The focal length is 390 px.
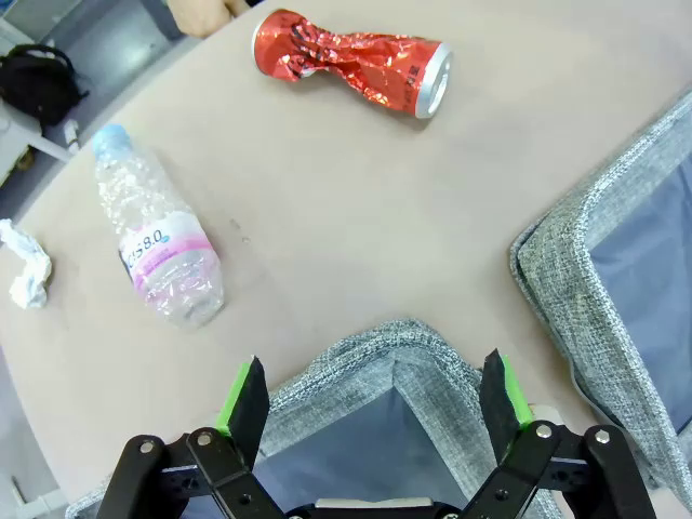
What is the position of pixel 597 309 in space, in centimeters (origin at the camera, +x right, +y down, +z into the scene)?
(10.1, 1.8, 13.9)

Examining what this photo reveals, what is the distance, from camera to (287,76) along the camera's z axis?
24.2 cm

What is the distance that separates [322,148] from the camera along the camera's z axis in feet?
0.847

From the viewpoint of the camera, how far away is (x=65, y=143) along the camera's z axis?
1440 mm

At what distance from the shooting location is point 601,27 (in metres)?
0.233

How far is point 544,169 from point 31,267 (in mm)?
426

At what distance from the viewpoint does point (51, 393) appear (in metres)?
0.280

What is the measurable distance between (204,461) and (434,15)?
0.313m

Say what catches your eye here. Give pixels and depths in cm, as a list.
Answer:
- crushed red can (351,62): 22.0 cm
- pink label (158,244): 21.5 cm

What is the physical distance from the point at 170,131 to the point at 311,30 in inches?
5.61

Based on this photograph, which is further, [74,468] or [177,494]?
[74,468]

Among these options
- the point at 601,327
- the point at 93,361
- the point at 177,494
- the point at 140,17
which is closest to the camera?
the point at 177,494

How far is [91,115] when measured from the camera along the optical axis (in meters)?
1.443

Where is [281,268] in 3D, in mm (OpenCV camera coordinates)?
(-45, 2, 254)

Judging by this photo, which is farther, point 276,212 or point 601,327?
point 276,212

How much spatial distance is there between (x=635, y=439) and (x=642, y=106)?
236 millimetres

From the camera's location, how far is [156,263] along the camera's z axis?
0.697 ft

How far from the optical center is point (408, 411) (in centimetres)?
22.5
